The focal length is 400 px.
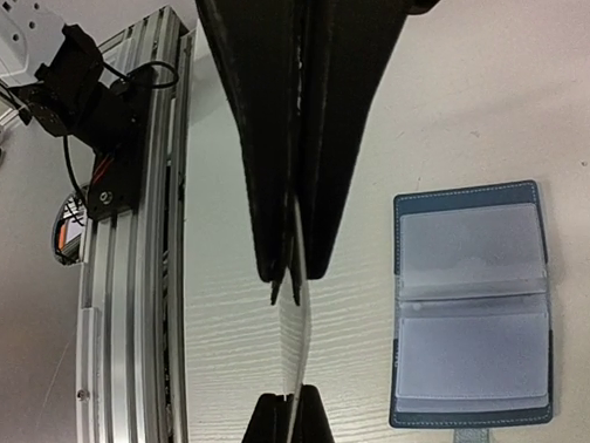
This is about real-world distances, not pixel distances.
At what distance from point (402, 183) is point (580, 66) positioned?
189 millimetres

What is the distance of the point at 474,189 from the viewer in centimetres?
26.2

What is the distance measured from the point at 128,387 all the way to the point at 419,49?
388 millimetres

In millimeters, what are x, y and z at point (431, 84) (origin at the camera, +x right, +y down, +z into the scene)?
(114, -112, 309)

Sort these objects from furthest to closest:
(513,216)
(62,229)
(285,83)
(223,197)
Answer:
1. (62,229)
2. (223,197)
3. (513,216)
4. (285,83)

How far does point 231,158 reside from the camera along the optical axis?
362mm

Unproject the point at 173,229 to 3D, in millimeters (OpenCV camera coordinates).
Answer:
(-111, 7, 358)

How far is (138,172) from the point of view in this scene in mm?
382

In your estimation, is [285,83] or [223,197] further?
[223,197]

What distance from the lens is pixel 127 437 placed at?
28.3cm

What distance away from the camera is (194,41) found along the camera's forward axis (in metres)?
0.47

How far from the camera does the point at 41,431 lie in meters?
0.32

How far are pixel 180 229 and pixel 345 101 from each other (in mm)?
316

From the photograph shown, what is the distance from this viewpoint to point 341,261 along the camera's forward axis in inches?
11.25

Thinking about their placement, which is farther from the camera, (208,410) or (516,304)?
(208,410)

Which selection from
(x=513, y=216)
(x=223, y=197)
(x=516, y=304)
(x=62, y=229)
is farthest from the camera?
(x=62, y=229)

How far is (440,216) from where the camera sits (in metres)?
0.26

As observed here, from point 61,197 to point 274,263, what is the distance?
1.528 feet

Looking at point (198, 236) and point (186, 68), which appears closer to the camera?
point (198, 236)

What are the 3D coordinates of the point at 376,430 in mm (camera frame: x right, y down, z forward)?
(53, 135, 233)

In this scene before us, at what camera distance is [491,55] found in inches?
11.66

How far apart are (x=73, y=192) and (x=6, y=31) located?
0.23 m

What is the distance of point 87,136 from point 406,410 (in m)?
0.38
